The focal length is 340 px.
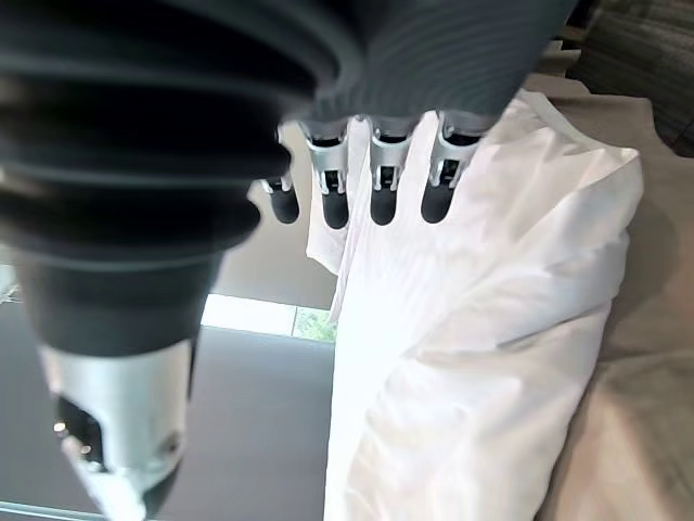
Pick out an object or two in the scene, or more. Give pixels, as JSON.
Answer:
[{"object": "duvet", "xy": [478, 325]}]

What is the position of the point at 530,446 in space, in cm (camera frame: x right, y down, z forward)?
(16.2, 13.7, 27.8)

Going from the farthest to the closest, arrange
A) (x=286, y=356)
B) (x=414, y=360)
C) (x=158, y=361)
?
(x=286, y=356), (x=414, y=360), (x=158, y=361)

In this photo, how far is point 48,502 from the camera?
1.183 meters

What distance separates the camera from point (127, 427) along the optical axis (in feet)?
0.248

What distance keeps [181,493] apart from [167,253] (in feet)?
5.652

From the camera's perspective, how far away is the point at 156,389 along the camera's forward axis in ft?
0.249

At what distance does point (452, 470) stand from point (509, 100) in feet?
1.168

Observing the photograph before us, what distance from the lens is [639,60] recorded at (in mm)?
829

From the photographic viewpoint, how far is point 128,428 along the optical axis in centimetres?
7.6

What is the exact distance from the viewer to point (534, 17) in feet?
0.219

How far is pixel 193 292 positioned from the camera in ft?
0.233

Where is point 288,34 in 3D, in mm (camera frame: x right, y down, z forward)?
(-7, -38, 54)

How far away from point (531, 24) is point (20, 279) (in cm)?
10.9

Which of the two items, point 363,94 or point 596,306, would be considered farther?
point 596,306

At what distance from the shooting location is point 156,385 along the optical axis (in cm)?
7.5
